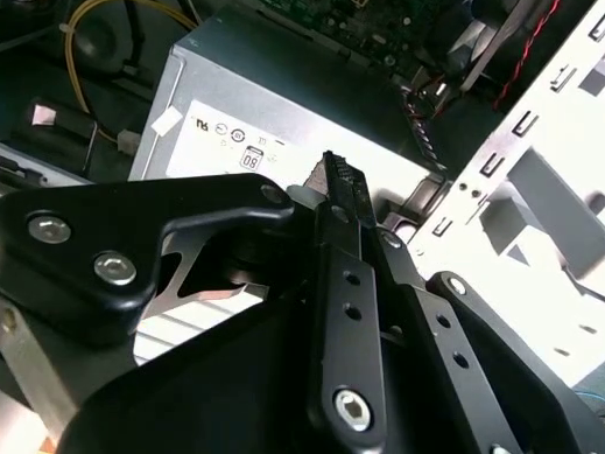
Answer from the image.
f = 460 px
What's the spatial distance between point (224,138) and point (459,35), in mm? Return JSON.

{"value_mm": 138}

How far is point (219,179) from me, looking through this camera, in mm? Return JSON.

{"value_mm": 110}

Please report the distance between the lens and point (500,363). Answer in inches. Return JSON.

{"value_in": 3.9}

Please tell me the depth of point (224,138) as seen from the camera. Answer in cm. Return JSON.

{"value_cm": 21.6}

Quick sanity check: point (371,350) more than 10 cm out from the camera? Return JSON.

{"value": false}

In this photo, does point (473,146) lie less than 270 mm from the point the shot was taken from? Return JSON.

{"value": true}

